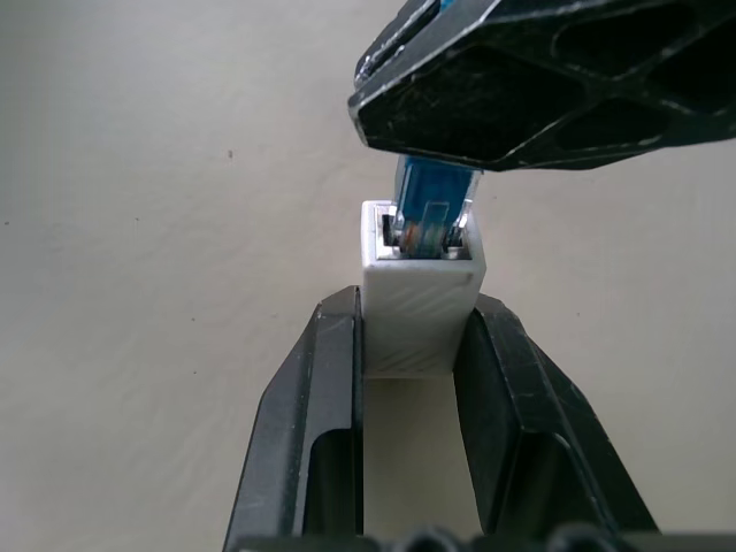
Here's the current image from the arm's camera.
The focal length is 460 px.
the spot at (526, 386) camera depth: 0.07m
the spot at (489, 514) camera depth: 0.07m
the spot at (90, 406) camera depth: 0.09m
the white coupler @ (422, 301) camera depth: 0.08m
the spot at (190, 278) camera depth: 0.10m
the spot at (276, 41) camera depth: 0.13m
